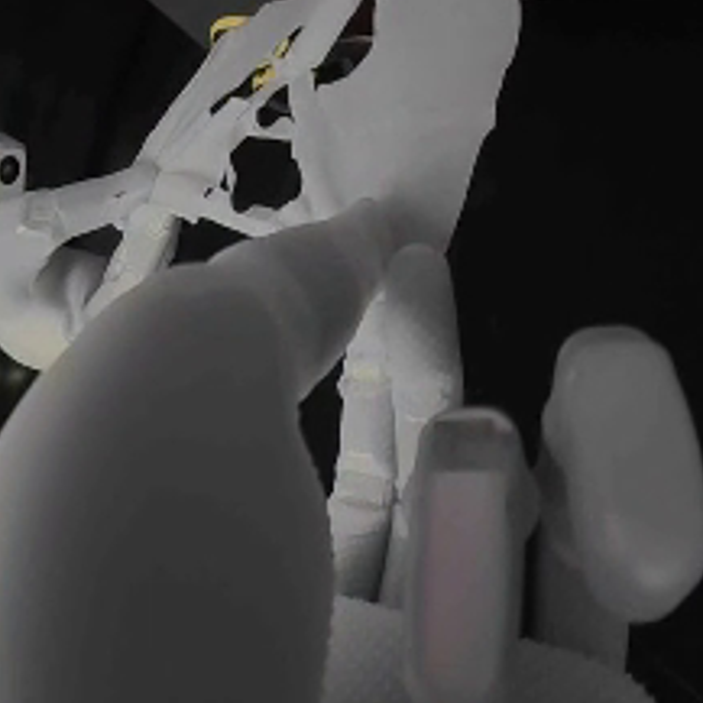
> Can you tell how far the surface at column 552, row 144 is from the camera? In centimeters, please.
Roughly 30.3 centimeters
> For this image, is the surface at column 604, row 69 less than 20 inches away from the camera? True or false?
True
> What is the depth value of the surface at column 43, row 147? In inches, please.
Roughly 31.0 inches
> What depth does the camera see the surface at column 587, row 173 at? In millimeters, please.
Roughly 287 millimeters
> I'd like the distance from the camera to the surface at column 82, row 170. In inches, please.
Roughly 34.2 inches
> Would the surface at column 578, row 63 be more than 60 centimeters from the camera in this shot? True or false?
False
